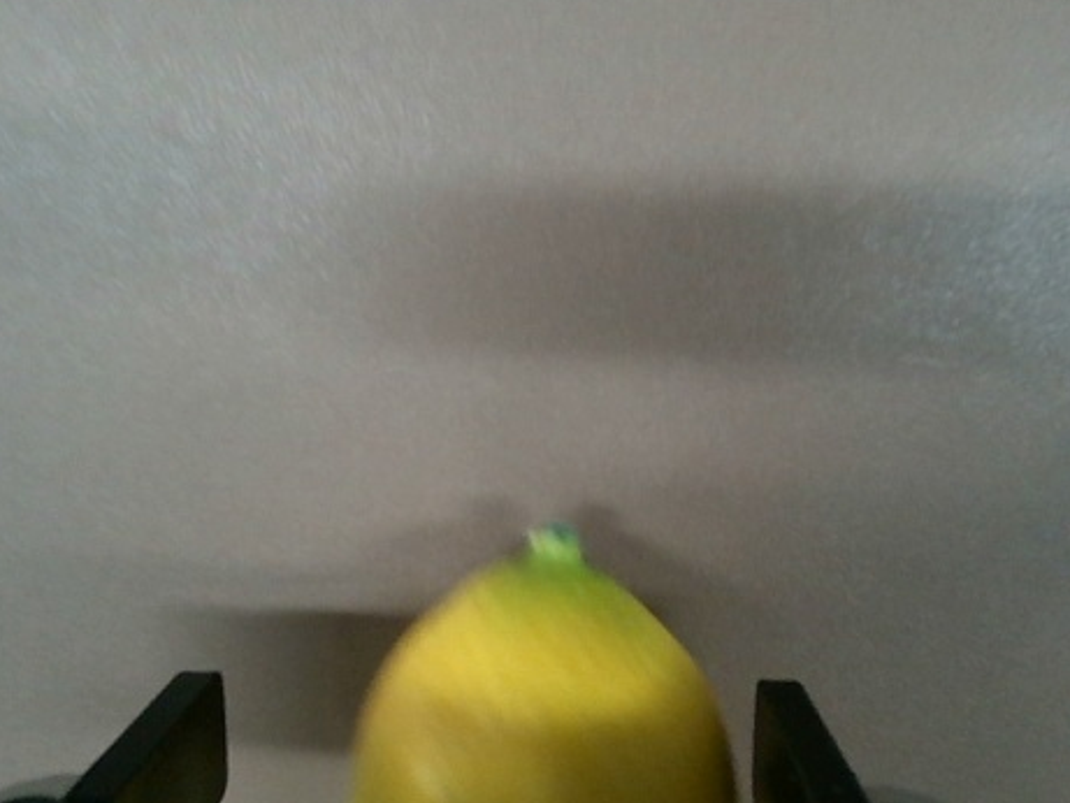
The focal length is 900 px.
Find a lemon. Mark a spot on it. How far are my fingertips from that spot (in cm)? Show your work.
Where the fingertips would meet: at (491, 723), depth ≈ 16.4 cm
Lemon: at (544, 757), depth ≈ 12.5 cm
Forward = object depth − fingertip depth = 12.5 − 16.4 = -3.9 cm
Right of the fingertips ≈ 1.0 cm
Down from the fingertips ≈ -1.0 cm
Total distance = √(forward² + right² + down²) = √((-3.9)² + 1.0² + (-1.0)²) = 4.1 cm
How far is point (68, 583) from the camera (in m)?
0.17
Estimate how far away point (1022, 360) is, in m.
0.16
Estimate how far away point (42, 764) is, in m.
0.17
